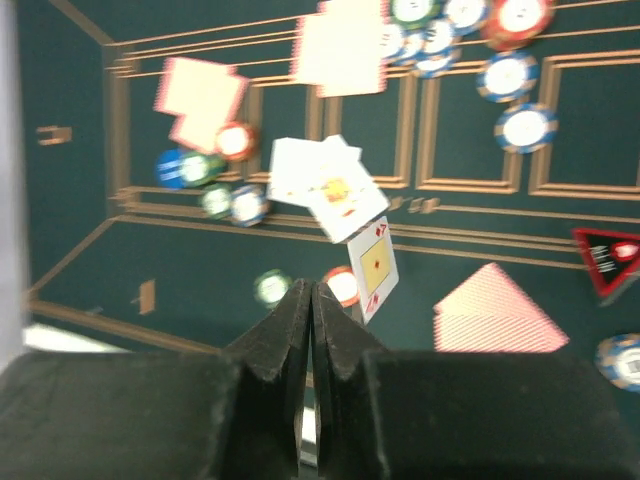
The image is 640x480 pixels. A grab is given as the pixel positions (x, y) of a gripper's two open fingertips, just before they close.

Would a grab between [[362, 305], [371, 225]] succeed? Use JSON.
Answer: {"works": false, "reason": "slips"}

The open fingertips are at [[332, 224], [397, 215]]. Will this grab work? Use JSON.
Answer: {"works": false, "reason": "slips"}

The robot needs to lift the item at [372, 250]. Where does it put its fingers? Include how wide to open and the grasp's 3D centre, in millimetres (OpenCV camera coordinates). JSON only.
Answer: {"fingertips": [[335, 263], [403, 265]], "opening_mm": 55, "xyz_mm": [39, 20, 309]}

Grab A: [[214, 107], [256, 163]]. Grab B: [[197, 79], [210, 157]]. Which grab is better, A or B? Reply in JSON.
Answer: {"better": "A", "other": "finger_hits_object"}

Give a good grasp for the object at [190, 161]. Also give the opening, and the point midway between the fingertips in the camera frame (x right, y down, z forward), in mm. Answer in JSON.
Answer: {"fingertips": [[233, 169], [239, 114]], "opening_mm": 58, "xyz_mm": [-88, -104, 423]}

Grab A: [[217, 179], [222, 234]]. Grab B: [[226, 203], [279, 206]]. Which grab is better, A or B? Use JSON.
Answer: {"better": "B", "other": "misses"}

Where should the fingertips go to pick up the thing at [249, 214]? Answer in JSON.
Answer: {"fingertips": [[250, 175], [254, 234]]}

